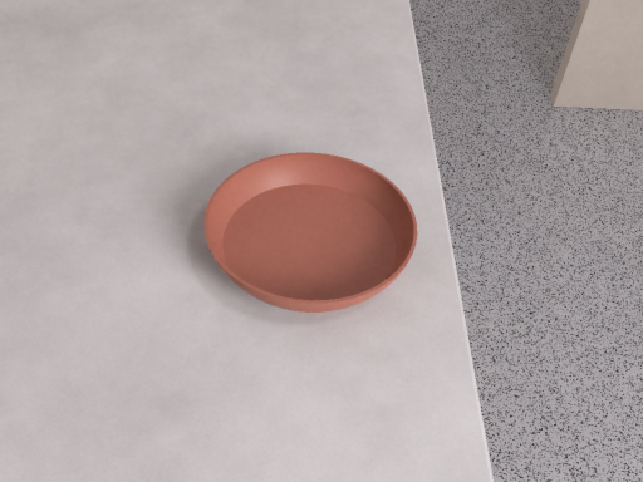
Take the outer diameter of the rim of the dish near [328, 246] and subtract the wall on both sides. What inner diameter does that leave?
About 10.5 centimeters.
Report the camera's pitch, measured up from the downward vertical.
About 44 deg.
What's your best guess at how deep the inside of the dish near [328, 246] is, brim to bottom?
About 1.6 centimeters.
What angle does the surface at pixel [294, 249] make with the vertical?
About 90 deg.
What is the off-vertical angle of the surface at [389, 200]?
About 24 deg.
